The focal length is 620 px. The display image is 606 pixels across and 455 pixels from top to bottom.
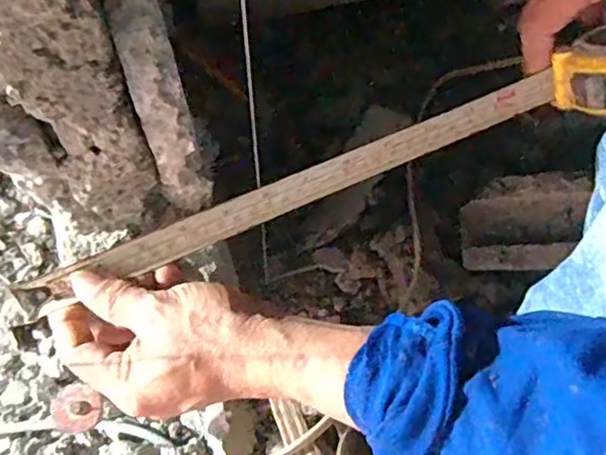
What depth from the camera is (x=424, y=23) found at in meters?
0.754

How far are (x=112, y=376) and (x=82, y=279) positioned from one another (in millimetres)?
58

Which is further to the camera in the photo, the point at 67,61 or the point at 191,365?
the point at 191,365

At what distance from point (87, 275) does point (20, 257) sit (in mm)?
394

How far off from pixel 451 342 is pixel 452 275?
0.358 metres

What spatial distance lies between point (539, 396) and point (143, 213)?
230mm

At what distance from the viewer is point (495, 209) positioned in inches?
24.27

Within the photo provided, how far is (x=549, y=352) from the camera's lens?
0.240 m

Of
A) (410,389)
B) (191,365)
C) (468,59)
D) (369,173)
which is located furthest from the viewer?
(468,59)

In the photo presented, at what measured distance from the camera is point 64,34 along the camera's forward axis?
21.9 centimetres

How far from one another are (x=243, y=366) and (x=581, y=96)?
23.9 cm

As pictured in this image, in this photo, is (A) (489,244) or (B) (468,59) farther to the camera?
(B) (468,59)

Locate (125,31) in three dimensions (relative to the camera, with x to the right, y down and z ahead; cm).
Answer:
(-6.9, -7.6, 24.6)

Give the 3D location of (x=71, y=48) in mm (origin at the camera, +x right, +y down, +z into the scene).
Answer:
(-83, -64, 226)

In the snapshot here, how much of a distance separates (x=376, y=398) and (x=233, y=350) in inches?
2.93

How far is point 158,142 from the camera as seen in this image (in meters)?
0.306

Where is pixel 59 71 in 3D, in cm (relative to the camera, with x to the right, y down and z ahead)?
(-9.1, -5.8, 23.5)

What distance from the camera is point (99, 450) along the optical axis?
570 mm

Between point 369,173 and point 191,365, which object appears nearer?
point 191,365

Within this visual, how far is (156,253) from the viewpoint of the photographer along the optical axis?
13.89 inches

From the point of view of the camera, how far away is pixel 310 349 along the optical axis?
295 millimetres

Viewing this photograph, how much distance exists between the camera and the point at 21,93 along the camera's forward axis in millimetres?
239

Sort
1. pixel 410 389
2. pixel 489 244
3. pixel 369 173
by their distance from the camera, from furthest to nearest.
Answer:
pixel 489 244 → pixel 369 173 → pixel 410 389
